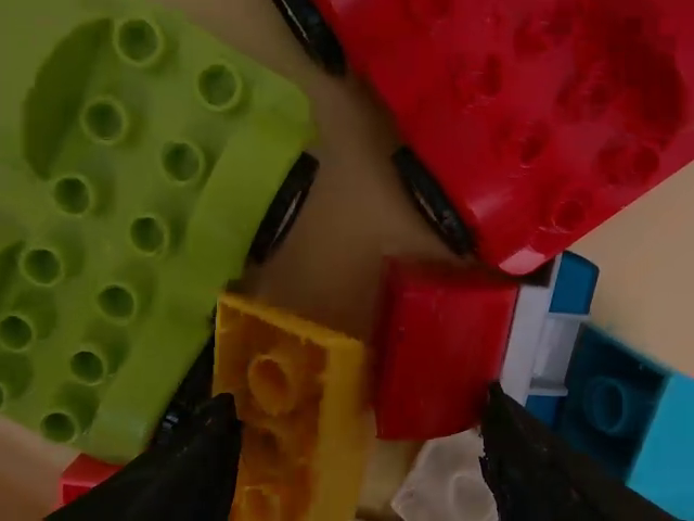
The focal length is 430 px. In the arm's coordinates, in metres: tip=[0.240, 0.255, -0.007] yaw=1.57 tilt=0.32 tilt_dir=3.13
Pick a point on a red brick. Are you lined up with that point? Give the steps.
Red brick: at (445, 347)
Where the gripper would land: (358, 418)
Gap right in the image ≈ 0.018 m
Gap up in the image ≈ 0.018 m
Image right, in the arm's axes = (cos(yaw), sin(yaw)) = (cos(1.57), sin(1.57)) = (0.001, 1.000)
Image up, in the arm's axes = (-sin(yaw), cos(yaw)) = (-1.000, 0.001)
Move = gap right * image right + gap up * image up = 0.018 * (0.001, 1.000) + 0.018 * (-1.000, 0.001) = (-0.018, 0.018) m
Goal = tip + move = (0.240, 0.255) + (-0.018, 0.018) = (0.222, 0.273) m
Length of the move = sqrt((-0.018)^2 + 0.018^2) = 0.025 m
Lined up (within 0.02 m)? 0.025 >= 0.02, so no
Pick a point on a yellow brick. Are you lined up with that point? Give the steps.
Yellow brick: at (273, 380)
Where the gripper would land: (358, 418)
Gap right in the image ≈ -0.018 m
Gap up in the image ≈ 0.011 m
Image right, in the arm's axes = (cos(yaw), sin(yaw)) = (cos(1.57), sin(1.57)) = (0.001, 1.000)
Image up, in the arm's axes = (-sin(yaw), cos(yaw)) = (-1.000, 0.001)
Move = gap right * image right + gap up * image up = -0.018 * (0.001, 1.000) + 0.011 * (-1.000, 0.001) = (-0.011, -0.018) m
Goal = tip + move = (0.240, 0.255) + (-0.011, -0.018) = (0.229, 0.237) m
Length of the move = sqrt((-0.011)^2 + (-0.018)^2) = 0.021 m
Lined up (within 0.02 m)? 0.021 >= 0.02, so no
